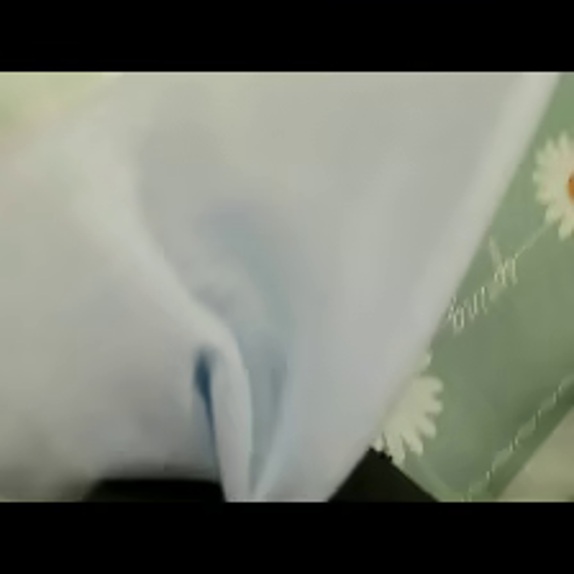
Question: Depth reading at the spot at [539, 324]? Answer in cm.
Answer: 57.7

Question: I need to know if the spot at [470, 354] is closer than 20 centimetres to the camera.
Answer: No

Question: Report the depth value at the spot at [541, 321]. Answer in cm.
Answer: 57.9

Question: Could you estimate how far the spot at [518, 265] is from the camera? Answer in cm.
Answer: 58.6

